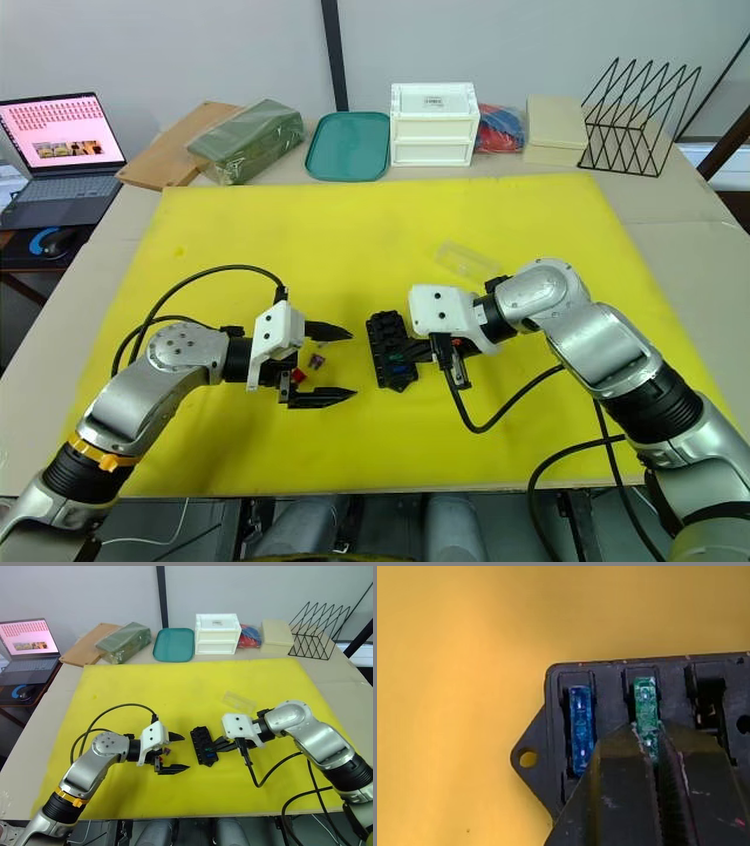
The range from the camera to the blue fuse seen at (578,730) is 12 cm.
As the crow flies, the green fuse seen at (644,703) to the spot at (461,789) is 6 cm.
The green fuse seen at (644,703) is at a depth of 11 cm.
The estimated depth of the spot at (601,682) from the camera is 12 cm.
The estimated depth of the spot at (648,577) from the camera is 16 cm.
